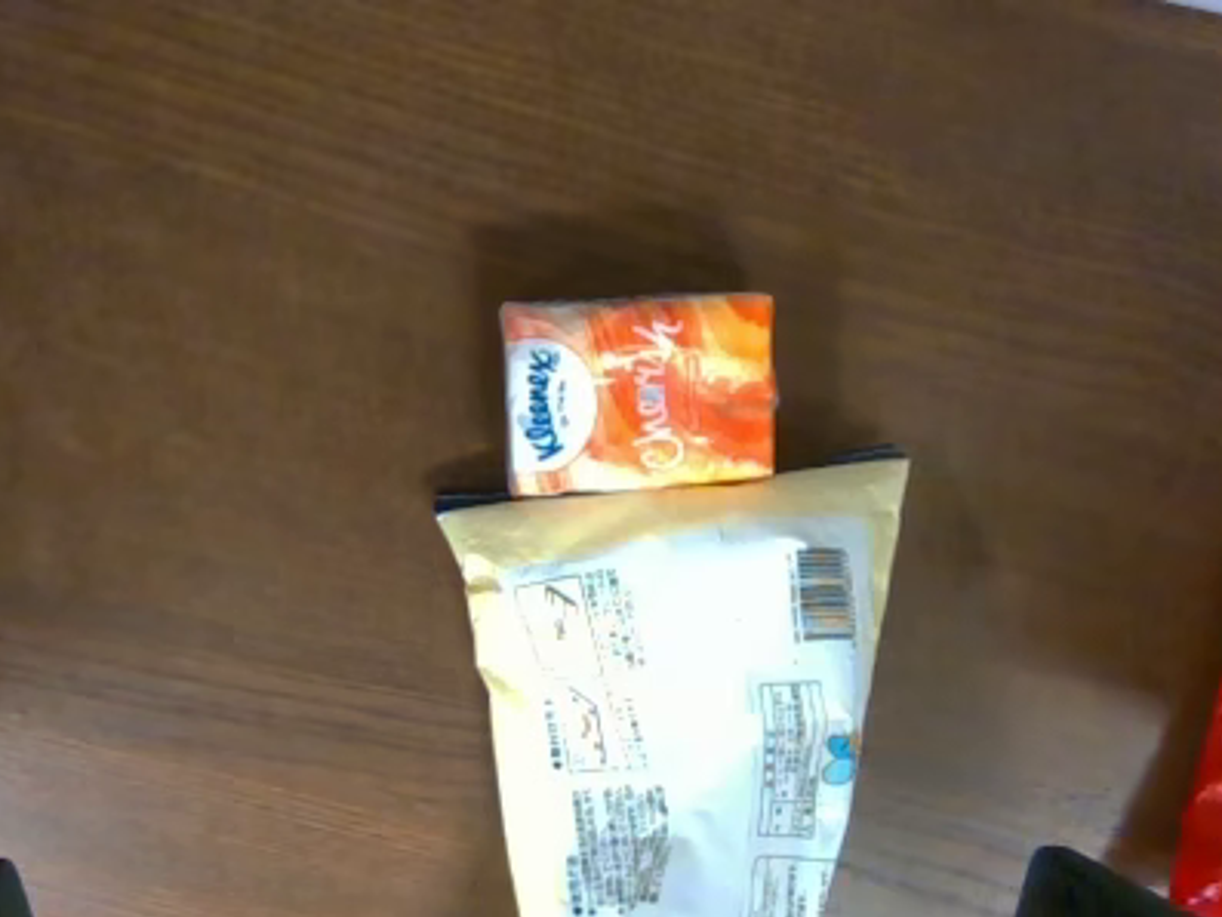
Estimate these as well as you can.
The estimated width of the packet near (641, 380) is 5.0 centimeters.
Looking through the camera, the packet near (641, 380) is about 26.9 centimeters away.
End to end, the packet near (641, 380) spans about 7.2 centimeters.
